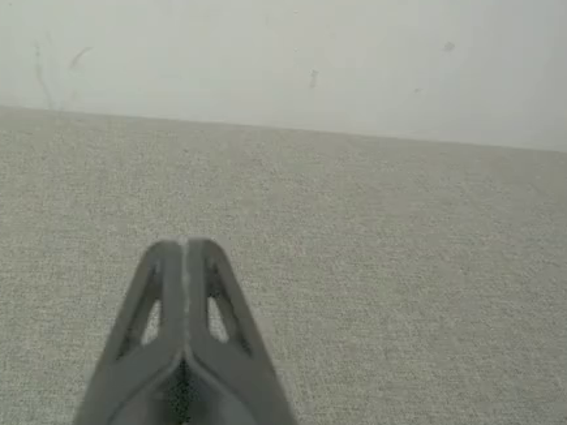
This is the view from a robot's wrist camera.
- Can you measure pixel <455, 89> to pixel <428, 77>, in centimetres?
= 3.3
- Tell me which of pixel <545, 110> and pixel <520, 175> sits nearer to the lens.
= pixel <520, 175>
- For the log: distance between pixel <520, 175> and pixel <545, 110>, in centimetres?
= 25.1
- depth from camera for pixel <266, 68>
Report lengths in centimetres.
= 63.6
